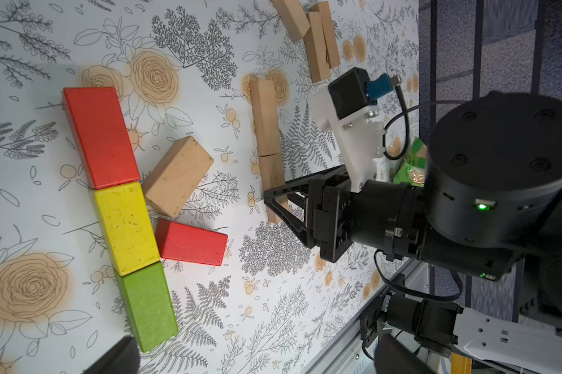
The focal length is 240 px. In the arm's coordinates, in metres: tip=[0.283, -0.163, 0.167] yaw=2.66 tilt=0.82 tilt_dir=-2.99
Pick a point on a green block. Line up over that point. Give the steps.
Green block: at (148, 305)
Spot straight below the gripper: (151, 277)
Offset right in the image ≈ -0.002 m
Offset up in the image ≈ -0.020 m
Image right, in the arm's axes = (cos(yaw), sin(yaw)) = (cos(2.66), sin(2.66)) = (-0.886, 0.463)
Image up, in the arm's axes = (-sin(yaw), cos(yaw)) = (-0.463, -0.886)
Move = offset right × image right + offset up × image up = -0.002 × (-0.886, 0.463) + (-0.020) × (-0.463, -0.886) = (0.011, 0.017) m
Target = tip + move = (0.283, -0.163) + (0.011, 0.017) = (0.294, -0.146) m
Length of the move = √(0.011² + 0.017²) = 0.02025 m
Lined up already (within 0.02 m)? 0.02025 ≥ 0.02, so no
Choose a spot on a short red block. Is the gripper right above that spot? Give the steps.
Short red block: at (192, 241)
Spot straight below the gripper: (151, 277)
Offset right in the image ≈ 0.034 m
Offset up in the image ≈ 0.022 m
Image right, in the arm's axes = (cos(yaw), sin(yaw)) = (cos(2.66), sin(2.66)) = (-0.886, 0.463)
Image up, in the arm's axes = (-sin(yaw), cos(yaw)) = (-0.463, -0.886)
Move = offset right × image right + offset up × image up = 0.034 × (-0.886, 0.463) + 0.022 × (-0.463, -0.886) = (-0.040, -0.004) m
Target = tip + move = (0.283, -0.163) + (-0.040, -0.004) = (0.243, -0.167) m
Length of the move = √((-0.040)² + (-0.004)²) = 0.040 m
Lined up (within 0.02 m)? 0.040 ≥ 0.02, so no
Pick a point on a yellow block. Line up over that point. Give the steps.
Yellow block: at (126, 227)
Spot straight below the gripper: (151, 277)
Offset right in the image ≈ -0.017 m
Offset up in the image ≈ 0.037 m
Image right, in the arm's axes = (cos(yaw), sin(yaw)) = (cos(2.66), sin(2.66)) = (-0.886, 0.463)
Image up, in the arm's axes = (-sin(yaw), cos(yaw)) = (-0.463, -0.886)
Move = offset right × image right + offset up × image up = -0.017 × (-0.886, 0.463) + 0.037 × (-0.463, -0.886) = (-0.002, -0.041) m
Target = tip + move = (0.283, -0.163) + (-0.002, -0.041) = (0.281, -0.204) m
Length of the move = √((-0.002)² + (-0.041)²) = 0.041 m
Lined up already (within 0.02 m)? 0.041 ≥ 0.02, so no
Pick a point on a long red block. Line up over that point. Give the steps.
Long red block: at (99, 136)
Spot straight below the gripper: (151, 277)
Offset right in the image ≈ -0.033 m
Offset up in the image ≈ 0.094 m
Image right, in the arm's axes = (cos(yaw), sin(yaw)) = (cos(2.66), sin(2.66)) = (-0.886, 0.463)
Image up, in the arm's axes = (-sin(yaw), cos(yaw)) = (-0.463, -0.886)
Move = offset right × image right + offset up × image up = -0.033 × (-0.886, 0.463) + 0.094 × (-0.463, -0.886) = (-0.014, -0.099) m
Target = tip + move = (0.283, -0.163) + (-0.014, -0.099) = (0.269, -0.262) m
Length of the move = √((-0.014)² + (-0.099)²) = 0.100 m
Lined up already (within 0.02 m)? 0.100 ≥ 0.02, so no
